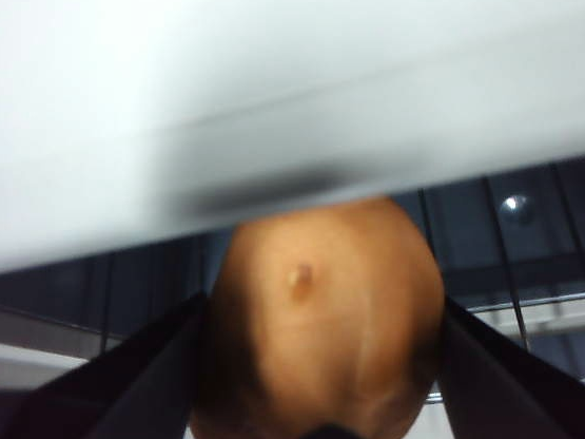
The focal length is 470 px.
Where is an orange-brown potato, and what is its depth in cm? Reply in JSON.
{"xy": [322, 335], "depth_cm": 9.7}
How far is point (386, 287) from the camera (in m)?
0.100
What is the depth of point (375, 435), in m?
0.101
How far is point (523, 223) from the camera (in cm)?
20.2
